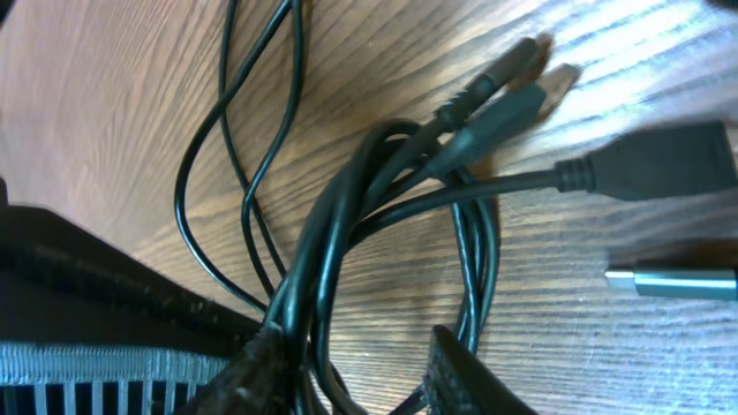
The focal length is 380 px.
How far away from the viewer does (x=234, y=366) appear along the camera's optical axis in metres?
0.07

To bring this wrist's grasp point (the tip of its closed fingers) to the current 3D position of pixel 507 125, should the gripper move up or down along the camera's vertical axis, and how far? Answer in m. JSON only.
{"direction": "up", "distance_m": 0.058}

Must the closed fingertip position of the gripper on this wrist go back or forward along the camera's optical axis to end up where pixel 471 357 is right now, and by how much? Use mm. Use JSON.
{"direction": "back", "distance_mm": 21}

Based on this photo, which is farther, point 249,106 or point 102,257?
point 249,106

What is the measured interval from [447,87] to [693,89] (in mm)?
68

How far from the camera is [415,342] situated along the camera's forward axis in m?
0.17

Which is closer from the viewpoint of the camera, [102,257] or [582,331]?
[102,257]

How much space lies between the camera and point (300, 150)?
19.1 cm

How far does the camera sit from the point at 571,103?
110 millimetres

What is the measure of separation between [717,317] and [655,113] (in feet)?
0.19

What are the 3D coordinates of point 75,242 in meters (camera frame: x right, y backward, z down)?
(-0.073, -0.093, 0.009)

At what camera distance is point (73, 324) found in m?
0.07

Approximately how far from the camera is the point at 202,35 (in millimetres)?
226

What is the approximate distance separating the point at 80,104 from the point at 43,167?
28.1cm

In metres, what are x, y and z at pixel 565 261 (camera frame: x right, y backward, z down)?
(0.065, -0.121, 0.018)

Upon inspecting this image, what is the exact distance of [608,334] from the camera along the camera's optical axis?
11.7 cm

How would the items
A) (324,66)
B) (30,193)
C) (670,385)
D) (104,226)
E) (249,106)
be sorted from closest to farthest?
(670,385), (324,66), (249,106), (104,226), (30,193)

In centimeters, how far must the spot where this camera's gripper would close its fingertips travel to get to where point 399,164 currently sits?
4.7

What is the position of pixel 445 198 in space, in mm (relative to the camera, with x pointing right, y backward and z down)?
(23, -109, -2)

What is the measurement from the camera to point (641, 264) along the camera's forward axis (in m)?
0.11

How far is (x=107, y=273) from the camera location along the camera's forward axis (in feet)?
0.29

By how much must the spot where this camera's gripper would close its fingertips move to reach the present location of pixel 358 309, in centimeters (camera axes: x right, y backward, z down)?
(-0.4, -9.4, 1.8)

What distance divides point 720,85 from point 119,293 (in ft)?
0.51

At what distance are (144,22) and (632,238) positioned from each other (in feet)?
1.05

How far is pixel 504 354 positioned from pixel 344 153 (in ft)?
0.35

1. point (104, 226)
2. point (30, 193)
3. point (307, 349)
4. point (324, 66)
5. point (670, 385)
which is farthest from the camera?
point (30, 193)

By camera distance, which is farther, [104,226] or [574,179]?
[104,226]
